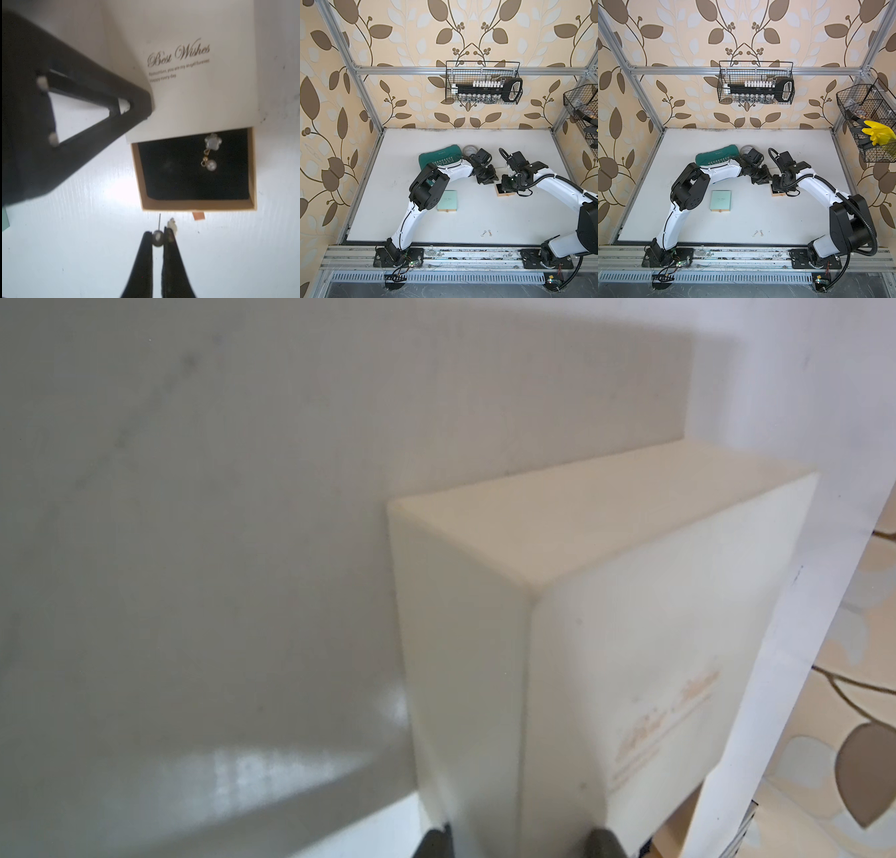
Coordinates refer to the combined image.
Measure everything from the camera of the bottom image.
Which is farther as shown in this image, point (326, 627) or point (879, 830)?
point (879, 830)

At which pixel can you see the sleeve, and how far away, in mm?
(642, 651), 71 mm

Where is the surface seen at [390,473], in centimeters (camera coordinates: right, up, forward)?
(-0.8, 1.5, 7.1)

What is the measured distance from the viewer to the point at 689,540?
6.7 cm

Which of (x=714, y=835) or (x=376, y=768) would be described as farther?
(x=714, y=835)

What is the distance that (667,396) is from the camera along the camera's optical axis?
0.098 metres

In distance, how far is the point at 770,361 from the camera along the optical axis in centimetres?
12.2

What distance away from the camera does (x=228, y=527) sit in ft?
0.206

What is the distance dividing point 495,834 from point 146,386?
7.6 centimetres

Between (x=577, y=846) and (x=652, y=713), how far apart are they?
1.17 inches

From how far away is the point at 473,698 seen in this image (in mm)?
68

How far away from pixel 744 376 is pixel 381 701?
125 millimetres

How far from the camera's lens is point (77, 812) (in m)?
0.066

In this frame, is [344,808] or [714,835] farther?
[714,835]

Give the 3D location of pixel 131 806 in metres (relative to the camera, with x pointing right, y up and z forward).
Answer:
(-0.043, -0.030, 0.069)

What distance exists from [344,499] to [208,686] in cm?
3.1

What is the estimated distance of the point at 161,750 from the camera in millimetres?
69

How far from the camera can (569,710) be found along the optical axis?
0.211ft
